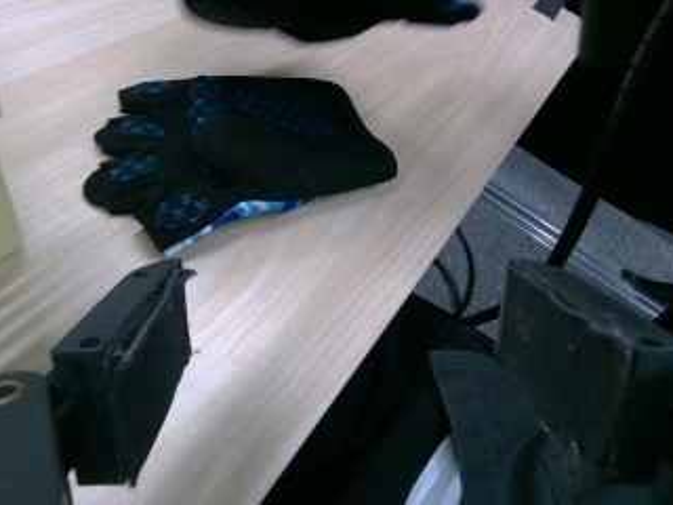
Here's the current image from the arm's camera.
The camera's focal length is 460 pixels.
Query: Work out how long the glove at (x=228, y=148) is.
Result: 12.9 cm
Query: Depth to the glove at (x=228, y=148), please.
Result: 17.8 cm
